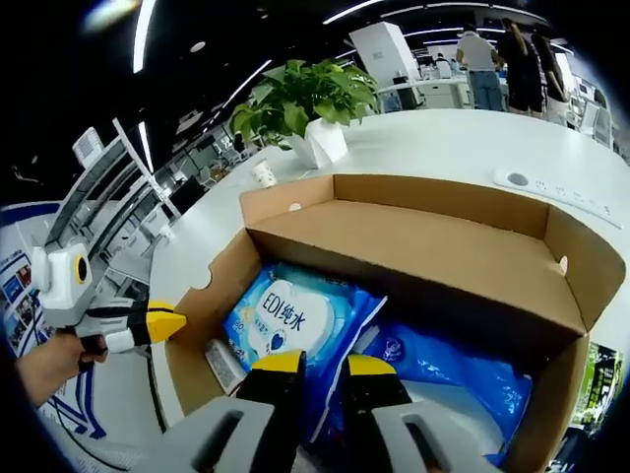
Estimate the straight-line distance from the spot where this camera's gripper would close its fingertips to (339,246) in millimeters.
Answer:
60

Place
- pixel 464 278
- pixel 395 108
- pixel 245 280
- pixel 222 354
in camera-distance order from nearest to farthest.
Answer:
pixel 464 278
pixel 222 354
pixel 245 280
pixel 395 108

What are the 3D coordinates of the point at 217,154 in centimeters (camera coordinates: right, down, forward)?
(-310.0, -295.5, 508.1)

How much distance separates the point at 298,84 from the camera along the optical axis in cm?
34.3

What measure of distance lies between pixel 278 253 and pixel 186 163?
21.147ft

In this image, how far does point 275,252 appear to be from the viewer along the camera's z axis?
20.2 centimetres

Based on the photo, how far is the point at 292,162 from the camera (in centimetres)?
69.5

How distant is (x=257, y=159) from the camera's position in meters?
1.18

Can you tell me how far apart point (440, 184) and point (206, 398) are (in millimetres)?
307

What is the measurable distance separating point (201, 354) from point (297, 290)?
5.84 inches

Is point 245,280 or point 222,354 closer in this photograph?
point 222,354

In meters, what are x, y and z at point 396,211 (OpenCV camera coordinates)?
(0.083, -0.048, 0.219)

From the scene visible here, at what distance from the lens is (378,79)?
11.354 ft

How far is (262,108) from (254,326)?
0.46 meters

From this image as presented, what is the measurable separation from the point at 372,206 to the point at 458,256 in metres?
0.15

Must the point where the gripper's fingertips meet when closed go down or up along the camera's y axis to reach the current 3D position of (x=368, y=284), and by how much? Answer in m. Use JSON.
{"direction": "up", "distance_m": 0.037}

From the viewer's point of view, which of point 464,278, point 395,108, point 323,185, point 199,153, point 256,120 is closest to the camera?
point 464,278

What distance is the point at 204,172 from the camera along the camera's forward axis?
456.4 centimetres

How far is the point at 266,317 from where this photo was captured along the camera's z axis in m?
0.18

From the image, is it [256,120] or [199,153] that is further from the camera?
[199,153]

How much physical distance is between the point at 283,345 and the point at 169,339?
0.433ft

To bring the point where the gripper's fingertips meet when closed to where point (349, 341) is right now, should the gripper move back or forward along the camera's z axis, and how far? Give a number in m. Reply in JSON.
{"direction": "back", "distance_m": 0.019}

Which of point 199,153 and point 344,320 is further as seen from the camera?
point 199,153

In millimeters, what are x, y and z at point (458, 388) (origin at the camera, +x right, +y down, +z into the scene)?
(64, 63, 67)

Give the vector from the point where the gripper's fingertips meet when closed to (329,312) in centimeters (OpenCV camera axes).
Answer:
(-0.6, -1.7, 0.7)

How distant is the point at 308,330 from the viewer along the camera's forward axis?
0.444 ft

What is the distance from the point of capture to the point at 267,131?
449 mm
